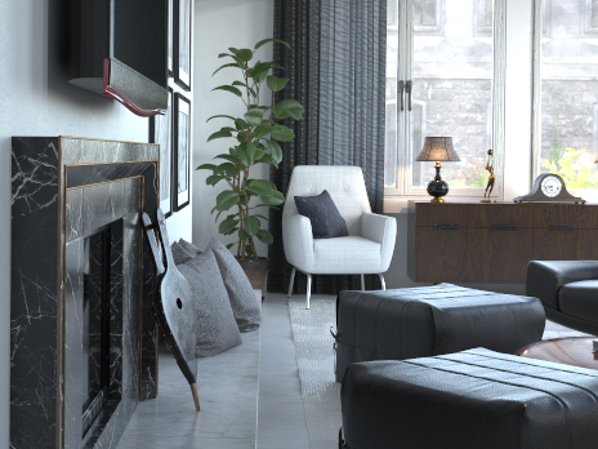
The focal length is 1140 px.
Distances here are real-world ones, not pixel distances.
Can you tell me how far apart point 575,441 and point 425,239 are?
4412mm

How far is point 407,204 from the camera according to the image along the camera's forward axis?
731 centimetres

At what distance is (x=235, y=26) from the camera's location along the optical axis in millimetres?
7339

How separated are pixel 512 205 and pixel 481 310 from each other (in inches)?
115

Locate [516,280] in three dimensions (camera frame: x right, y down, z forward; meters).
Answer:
(1.29, 0.33, 7.00)

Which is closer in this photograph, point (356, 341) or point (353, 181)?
point (356, 341)

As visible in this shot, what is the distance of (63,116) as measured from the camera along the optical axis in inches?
88.0

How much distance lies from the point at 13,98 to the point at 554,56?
20.0 ft

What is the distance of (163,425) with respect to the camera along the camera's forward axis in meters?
3.12

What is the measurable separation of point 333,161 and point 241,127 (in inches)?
35.8

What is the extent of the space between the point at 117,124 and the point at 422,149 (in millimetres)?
4572

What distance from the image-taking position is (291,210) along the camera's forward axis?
7077 millimetres

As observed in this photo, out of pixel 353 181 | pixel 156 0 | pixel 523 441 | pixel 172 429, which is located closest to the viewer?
pixel 523 441

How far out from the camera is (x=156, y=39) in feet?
9.47

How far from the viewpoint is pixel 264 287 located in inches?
293

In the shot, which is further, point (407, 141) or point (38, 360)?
point (407, 141)

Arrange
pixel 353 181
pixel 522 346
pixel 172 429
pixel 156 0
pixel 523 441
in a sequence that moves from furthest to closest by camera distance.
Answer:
pixel 353 181 → pixel 522 346 → pixel 172 429 → pixel 156 0 → pixel 523 441

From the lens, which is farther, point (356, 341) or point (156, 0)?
point (356, 341)

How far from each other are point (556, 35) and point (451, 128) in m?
0.89

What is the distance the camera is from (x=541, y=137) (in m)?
7.46

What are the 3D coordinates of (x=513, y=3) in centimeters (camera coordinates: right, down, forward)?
(136, -141, 738)

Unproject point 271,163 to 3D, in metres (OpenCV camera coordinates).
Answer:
(-0.17, -0.36, 6.77)

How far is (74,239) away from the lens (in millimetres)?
2195
